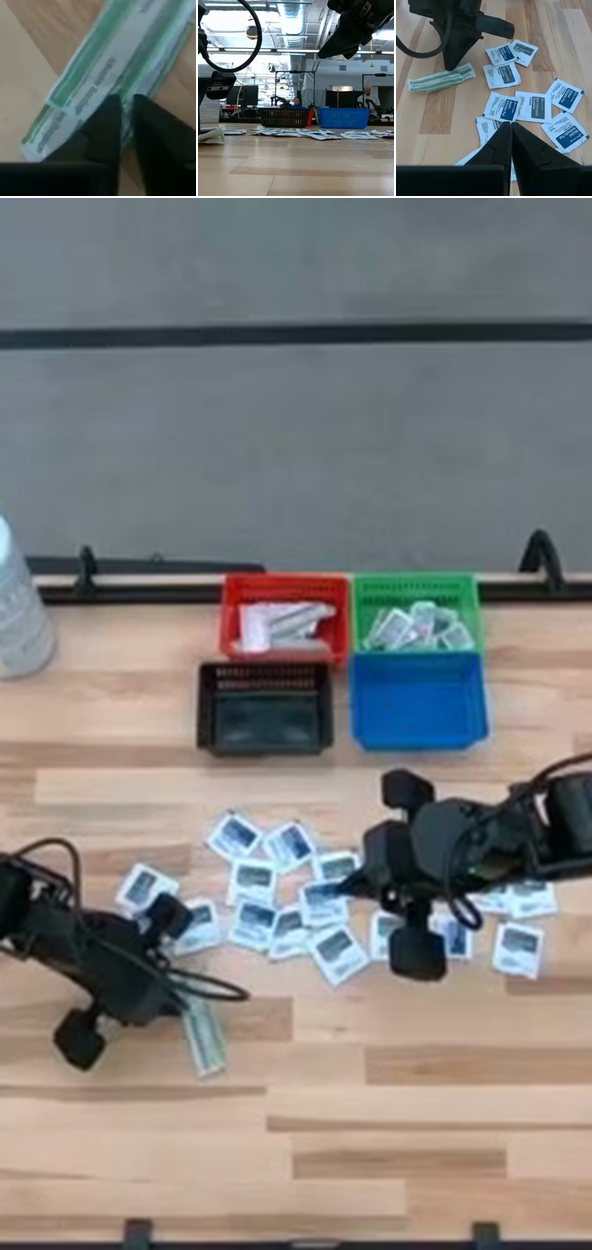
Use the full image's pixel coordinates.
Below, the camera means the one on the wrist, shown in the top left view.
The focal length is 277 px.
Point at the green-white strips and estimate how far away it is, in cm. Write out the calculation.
Pixel: (125, 50)
Opposite edges: (83, 41), (158, 84)
Size in the image = sqrt((158 - 83)**2 + (84 - 41)**2) = 86 px
Actual size ~ 3.9 cm
Distance = focal length * actual size / size in the image = 277 * 3.9 / 86 = 12.6 cm
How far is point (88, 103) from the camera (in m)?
0.115
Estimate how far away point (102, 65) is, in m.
0.120
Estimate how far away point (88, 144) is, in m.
0.066
